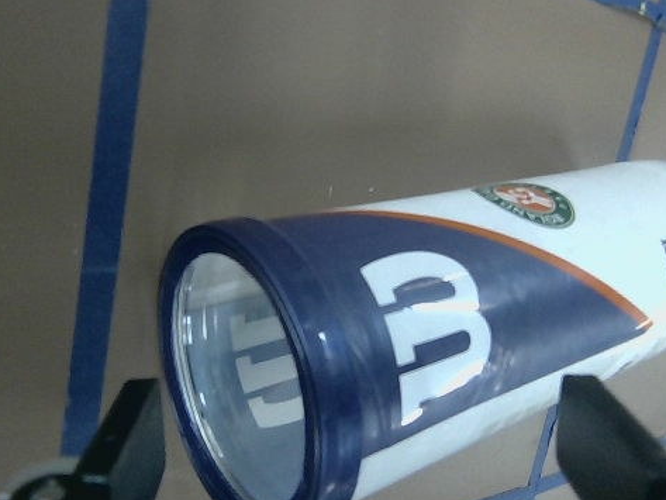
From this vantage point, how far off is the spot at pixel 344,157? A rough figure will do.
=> 8in
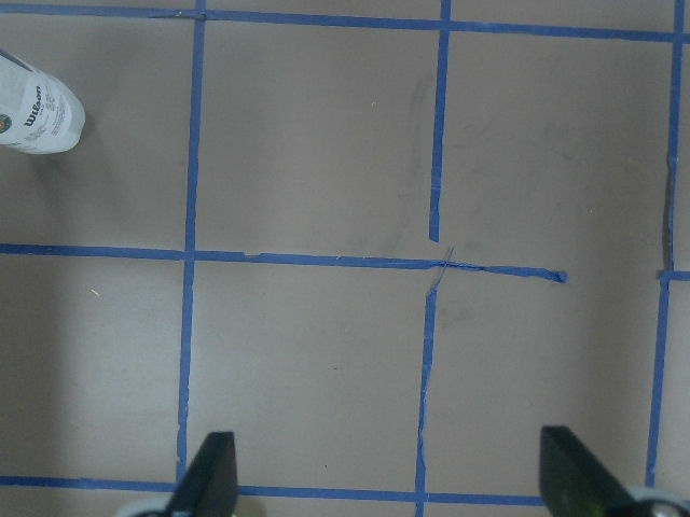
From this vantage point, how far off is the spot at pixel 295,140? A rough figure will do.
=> 20in
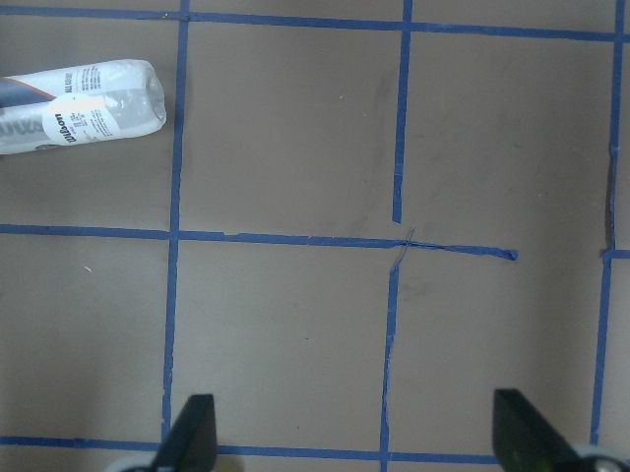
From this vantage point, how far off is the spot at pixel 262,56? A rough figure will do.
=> 20in
